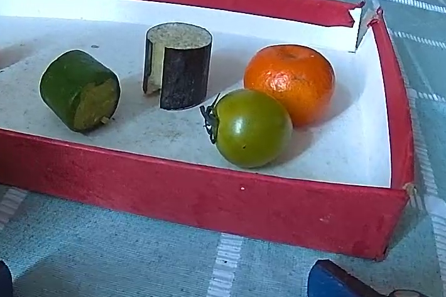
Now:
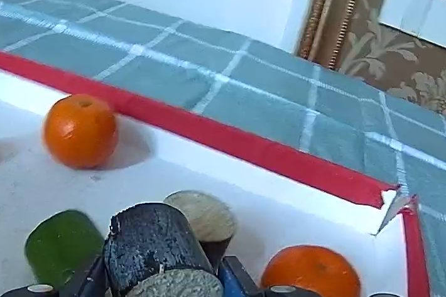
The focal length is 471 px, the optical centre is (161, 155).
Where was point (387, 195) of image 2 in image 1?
[354, 13]
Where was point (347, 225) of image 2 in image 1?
[325, 45]
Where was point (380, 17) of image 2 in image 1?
out of view
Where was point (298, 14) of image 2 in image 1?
out of view
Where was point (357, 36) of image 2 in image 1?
out of view
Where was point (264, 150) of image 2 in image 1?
out of view
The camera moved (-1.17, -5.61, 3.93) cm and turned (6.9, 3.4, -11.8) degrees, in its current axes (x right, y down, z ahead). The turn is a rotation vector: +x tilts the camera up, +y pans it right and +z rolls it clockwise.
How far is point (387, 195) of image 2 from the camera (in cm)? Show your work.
Same point in image 1: (354, 13)
Lens distortion: too large to triangulate
Depth ≈ 25.8 cm
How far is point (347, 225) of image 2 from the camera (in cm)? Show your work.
Same point in image 1: (325, 45)
Lens distortion: too large to triangulate
Depth ≈ 26.7 cm
